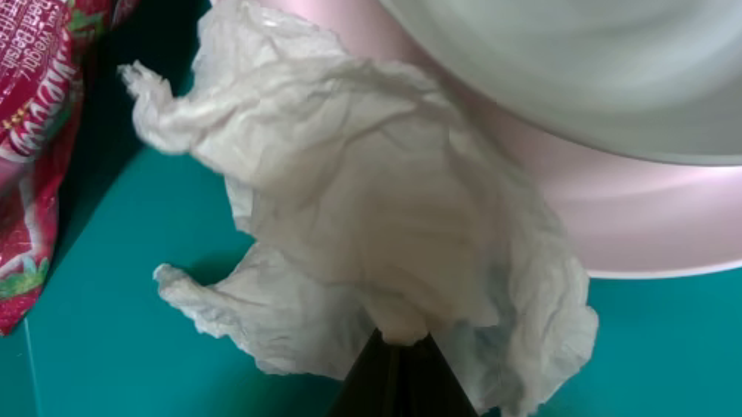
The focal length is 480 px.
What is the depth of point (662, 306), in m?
0.117
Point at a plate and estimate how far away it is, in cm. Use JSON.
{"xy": [662, 221], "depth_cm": 10.4}
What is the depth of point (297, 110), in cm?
10.0
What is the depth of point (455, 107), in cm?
10.2
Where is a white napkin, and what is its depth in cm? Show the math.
Pixel: (399, 222)
Edge pixels: (288, 371), (417, 69)
Size in pixels = √((417 - 288)² + (371 - 69)²) = 328 px
Real size ≈ 7.6 cm
Depth = focal length · real size / size in pixels = 480 · 7.6 / 328 = 11.1 cm
